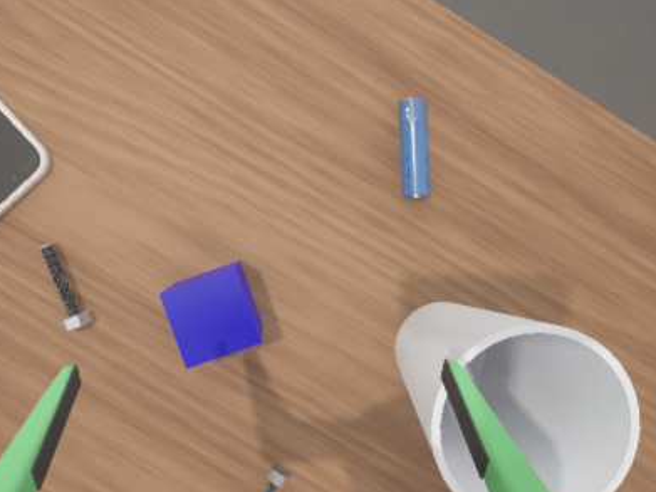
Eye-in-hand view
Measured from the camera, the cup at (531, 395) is 10.3 inches away.
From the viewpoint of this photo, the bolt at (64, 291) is 10.8 inches away.
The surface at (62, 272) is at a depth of 10.9 inches.
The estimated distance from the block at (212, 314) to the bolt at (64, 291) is 3.4 inches.
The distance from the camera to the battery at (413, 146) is 11.1 inches.
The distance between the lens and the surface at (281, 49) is 11.3 inches.
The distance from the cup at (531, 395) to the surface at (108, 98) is 10.1 inches.
